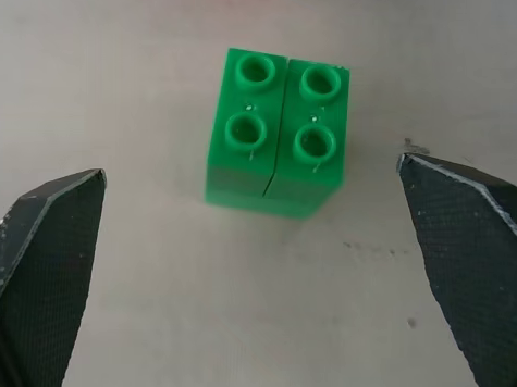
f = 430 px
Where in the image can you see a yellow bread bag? There isn't a yellow bread bag in this view.
Give the pixel coordinates of a green cube. (275, 133)
